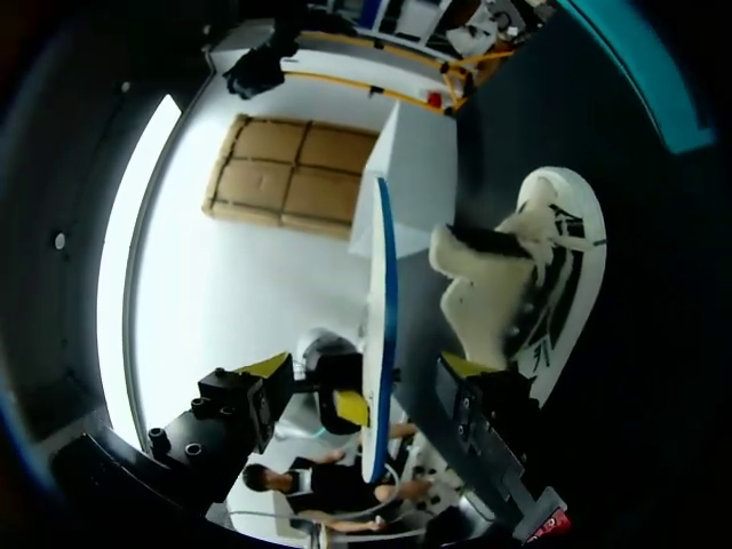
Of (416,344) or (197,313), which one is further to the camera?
(197,313)

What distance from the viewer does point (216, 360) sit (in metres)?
1.376

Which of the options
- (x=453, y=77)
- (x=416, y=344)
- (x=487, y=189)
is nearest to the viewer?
(x=487, y=189)

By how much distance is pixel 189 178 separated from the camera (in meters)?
1.412

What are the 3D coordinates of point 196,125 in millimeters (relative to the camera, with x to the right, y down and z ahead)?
(-1484, -1283, 1436)

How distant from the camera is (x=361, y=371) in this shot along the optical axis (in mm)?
268

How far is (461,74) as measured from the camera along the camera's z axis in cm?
145.0

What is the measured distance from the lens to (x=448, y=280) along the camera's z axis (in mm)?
408

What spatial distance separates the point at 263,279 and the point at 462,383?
1569 mm

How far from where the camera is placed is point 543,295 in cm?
13.7

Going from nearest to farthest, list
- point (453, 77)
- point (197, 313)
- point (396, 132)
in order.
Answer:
point (396, 132) → point (197, 313) → point (453, 77)

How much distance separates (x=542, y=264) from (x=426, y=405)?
34.7cm

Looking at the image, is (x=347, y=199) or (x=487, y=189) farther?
(x=347, y=199)

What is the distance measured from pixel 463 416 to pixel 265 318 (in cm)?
157.4

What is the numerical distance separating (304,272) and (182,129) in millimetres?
1785

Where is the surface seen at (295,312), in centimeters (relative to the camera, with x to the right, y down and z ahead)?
(-45.4, 26.5, 150.9)

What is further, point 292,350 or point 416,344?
point 292,350

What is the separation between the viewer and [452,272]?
0.200 metres

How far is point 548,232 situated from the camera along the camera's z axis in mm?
136

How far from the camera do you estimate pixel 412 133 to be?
16.39 inches

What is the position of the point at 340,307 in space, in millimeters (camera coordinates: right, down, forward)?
(-167, 229, 1565)

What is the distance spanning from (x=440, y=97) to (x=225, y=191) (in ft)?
6.437

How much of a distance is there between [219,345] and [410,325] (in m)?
1.449
